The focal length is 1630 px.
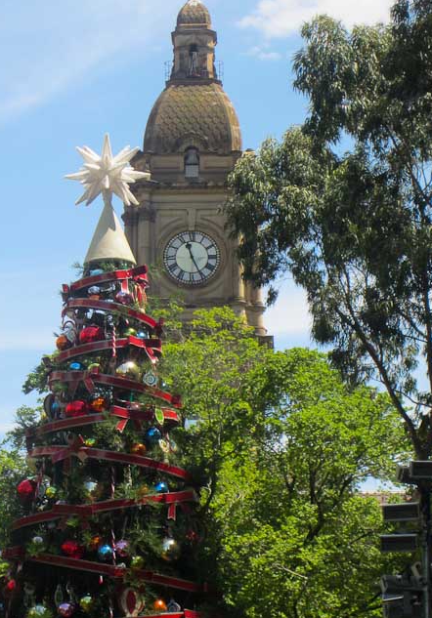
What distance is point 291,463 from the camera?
42.2 metres

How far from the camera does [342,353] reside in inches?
1520

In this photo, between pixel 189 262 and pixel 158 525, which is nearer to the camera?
pixel 158 525

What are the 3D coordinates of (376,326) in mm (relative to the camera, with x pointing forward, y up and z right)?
(37376, -404, 3690)

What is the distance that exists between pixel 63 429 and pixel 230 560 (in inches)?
287

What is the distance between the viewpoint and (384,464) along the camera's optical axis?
42553 mm

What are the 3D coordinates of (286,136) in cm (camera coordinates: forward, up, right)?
(4141, 439, 180)

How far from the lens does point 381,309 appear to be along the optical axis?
3713 cm

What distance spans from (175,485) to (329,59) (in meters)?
11.8

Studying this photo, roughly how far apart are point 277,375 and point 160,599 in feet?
45.3

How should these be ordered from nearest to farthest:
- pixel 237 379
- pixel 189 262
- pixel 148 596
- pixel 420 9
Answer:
pixel 148 596, pixel 420 9, pixel 237 379, pixel 189 262

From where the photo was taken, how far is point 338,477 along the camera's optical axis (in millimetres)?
42078

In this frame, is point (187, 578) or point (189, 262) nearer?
point (187, 578)

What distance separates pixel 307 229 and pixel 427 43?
5.64 meters

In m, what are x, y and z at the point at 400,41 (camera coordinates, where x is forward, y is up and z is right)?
(36.82, 6.03, 4.15)

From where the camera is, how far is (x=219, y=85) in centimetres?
7930

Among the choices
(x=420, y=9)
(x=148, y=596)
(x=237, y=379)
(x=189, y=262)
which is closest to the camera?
(x=148, y=596)

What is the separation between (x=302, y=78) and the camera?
3946cm

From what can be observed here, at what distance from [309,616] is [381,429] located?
6.86m

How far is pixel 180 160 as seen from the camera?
77657mm

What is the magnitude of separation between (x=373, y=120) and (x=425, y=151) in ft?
4.63

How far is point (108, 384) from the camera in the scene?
3326 cm

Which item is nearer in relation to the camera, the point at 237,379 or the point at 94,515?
the point at 94,515
